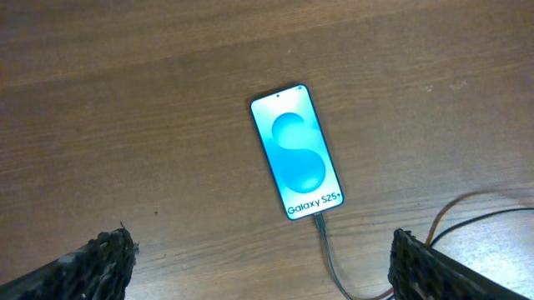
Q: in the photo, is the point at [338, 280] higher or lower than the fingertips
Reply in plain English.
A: In the photo, the point at [338, 280] appears lower than the fingertips.
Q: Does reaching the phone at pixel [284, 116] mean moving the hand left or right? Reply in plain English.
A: To line up with the phone at pixel [284, 116], the gripper must shift right.
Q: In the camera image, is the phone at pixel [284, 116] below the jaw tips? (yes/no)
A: No.
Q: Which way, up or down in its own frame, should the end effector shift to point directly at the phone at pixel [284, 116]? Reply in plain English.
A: For pointing at the phone at pixel [284, 116], the required vertical shift in gripper coordinates is down.
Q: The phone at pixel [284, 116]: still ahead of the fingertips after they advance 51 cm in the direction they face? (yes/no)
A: no
